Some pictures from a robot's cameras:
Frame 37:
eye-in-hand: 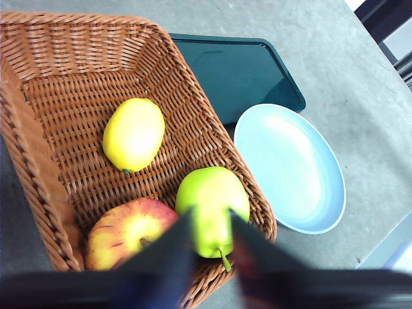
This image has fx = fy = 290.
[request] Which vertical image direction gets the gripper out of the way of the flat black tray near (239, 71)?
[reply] Down.
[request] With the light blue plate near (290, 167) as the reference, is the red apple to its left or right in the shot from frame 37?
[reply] Left.
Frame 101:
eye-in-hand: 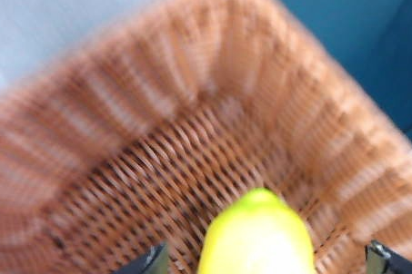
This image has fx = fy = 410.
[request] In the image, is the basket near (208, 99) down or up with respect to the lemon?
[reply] Up.
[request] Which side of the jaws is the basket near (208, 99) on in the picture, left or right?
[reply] Left.
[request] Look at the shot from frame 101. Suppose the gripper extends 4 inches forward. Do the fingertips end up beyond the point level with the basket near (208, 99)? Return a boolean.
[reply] False
